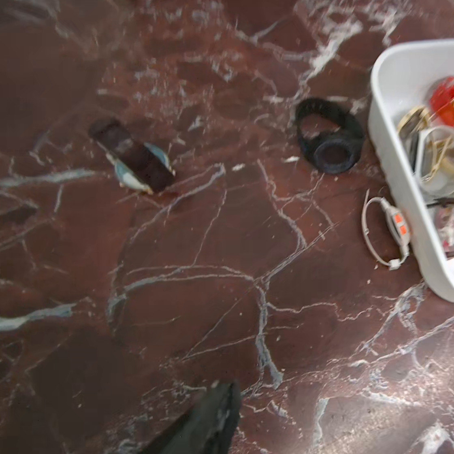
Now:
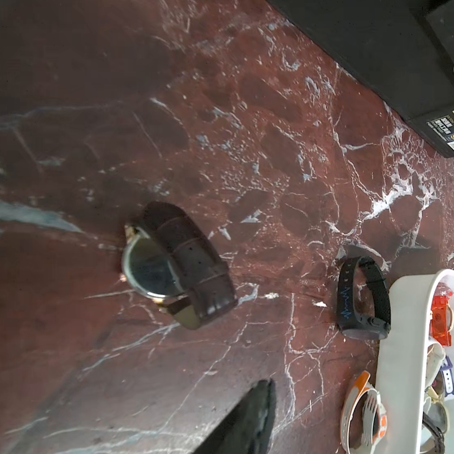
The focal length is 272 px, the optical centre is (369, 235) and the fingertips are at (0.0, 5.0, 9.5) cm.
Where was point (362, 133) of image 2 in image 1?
[268, 17]
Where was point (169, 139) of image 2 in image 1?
[118, 106]
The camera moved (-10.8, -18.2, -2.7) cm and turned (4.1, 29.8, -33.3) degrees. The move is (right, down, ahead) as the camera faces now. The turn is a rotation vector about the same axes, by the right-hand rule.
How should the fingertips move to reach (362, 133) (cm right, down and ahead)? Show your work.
Match in image 1: (268, 17)
Lens distortion: small
With the camera's turn undone = (268, 17) rotated by (-4.1, -29.8, 33.3) degrees = (260, -63)
Disparity in y = -63 − 133 = -196 px
Pixels from centre = -63 − 235 = -298 px
Depth = (focal length × move down − pixels from centre × move ahead) / disparity = (272 × (-18.2) − (-298) × (-2.7)) / (-196) = (-4950.4 − 804.6) / (-196) = -5755 / (-196) = 29.4 cm
Right of the camera ≈ -0.7 cm
Down from the camera ≈ -10.3 cm
From the fingertips = (right, down, depth) − fingertips = (-0.7, -10.3, 29.4) − (0.0, 5.0, 9.5) = (-0.7, -15.3, 19.9) cm
Between the fingers? no
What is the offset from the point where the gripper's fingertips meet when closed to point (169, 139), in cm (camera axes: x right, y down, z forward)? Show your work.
Match in image 1: (118, 106)
Lens distortion: small
With the camera's turn undone = (118, 106) rotated by (-4.1, -29.8, 33.3) degrees = (-75, -244)
Disparity in y = -244 − 139 = -383 px
Pixels from centre = -244 − 235 = -479 px
Depth = (focal length × move down − pixels from centre × move ahead) / disparity = (272 × (-18.2) − (-479) × (-2.7)) / (-383) = (-4950.4 − 1293.3) / (-383) = -6243.7 / (-383) = 16.3 cm
Right of the camera ≈ -12.0 cm
Down from the camera ≈ -5.4 cm
From the fingertips = (right, down, depth) − fingertips = (-12.0, -5.4, 16.3) − (0.0, 5.0, 9.5) = (-12.0, -10.4, 6.8) cm
Between the fingers? no
